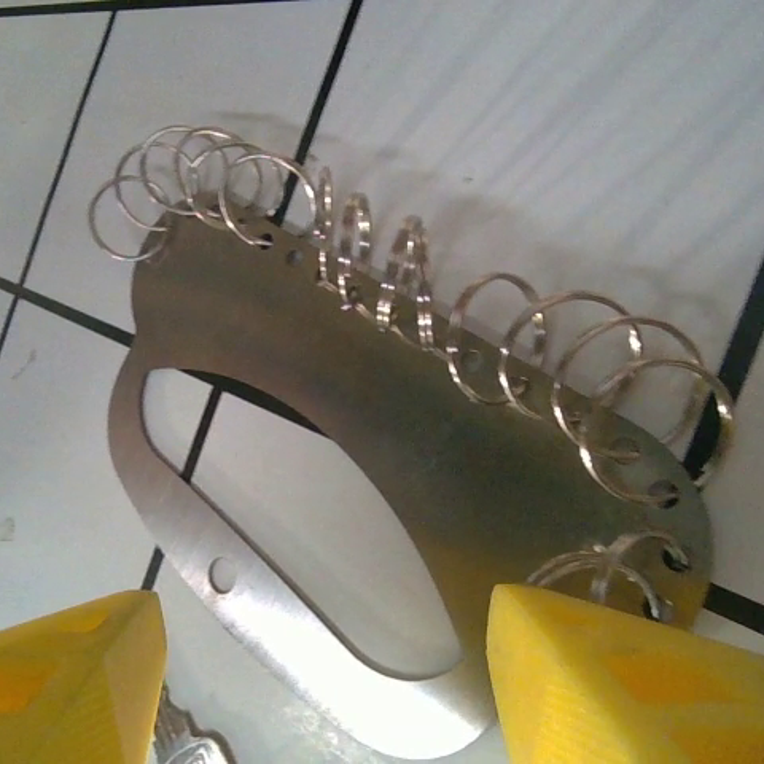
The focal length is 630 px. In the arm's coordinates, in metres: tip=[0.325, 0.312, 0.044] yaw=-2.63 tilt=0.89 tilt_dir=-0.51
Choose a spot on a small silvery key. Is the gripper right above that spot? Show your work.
Small silvery key: pixel (172, 725)
Where the gripper would land: (415, 604)
Error right in the picture ≈ -0.065 m
Error up in the picture ≈ -0.029 m
Picture right, in the arm's axes = (cos(yaw), sin(yaw)) = (cos(-2.63), sin(-2.63)) = (-0.872, -0.490)
Picture up, in the arm's axes = (-sin(yaw), cos(yaw)) = (0.490, -0.872)
Move = error right × picture right + error up × picture up = -0.065 × (-0.872, -0.490) + (-0.029) × (0.490, -0.872) = (0.042, 0.057) m
New position = tip + move = (0.325, 0.312) + (0.042, 0.057) = (0.367, 0.369) m
Length of the move = √(0.042² + 0.057²) = 0.071 m
Lined up (within 0.02 m)? 0.071 ≥ 0.02, so no
